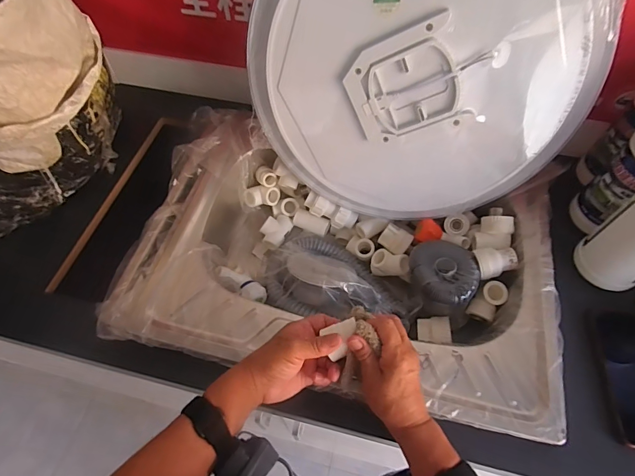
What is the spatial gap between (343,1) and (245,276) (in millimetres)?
421

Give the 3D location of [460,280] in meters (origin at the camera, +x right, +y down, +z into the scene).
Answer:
(0.206, 0.061, 0.551)

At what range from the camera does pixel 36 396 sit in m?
1.27

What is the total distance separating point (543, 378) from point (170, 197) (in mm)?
571

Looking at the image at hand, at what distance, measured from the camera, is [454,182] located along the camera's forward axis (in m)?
0.59

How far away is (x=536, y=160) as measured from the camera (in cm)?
53.9

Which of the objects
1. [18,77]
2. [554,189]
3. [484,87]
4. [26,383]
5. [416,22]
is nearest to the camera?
[18,77]

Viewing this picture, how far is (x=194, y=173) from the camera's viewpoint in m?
0.63

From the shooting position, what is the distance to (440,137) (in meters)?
0.56

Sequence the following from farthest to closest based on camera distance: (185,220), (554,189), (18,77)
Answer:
(554,189) → (185,220) → (18,77)

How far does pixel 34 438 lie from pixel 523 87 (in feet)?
5.23

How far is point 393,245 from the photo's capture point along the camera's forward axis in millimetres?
647

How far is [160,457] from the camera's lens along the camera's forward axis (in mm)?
322

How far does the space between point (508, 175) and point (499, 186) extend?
0.02 metres

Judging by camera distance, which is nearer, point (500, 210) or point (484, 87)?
point (484, 87)

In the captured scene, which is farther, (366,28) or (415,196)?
(415,196)

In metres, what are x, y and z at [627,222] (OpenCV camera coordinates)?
(0.375, -0.019, 0.465)

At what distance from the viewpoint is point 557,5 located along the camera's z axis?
16.47 inches

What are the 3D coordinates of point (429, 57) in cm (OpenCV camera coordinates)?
(13.7, -21.9, 46.6)

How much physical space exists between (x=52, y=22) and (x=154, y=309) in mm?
341

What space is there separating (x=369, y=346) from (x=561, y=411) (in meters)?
0.24

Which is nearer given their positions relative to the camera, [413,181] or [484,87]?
[484,87]

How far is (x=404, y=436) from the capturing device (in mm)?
389
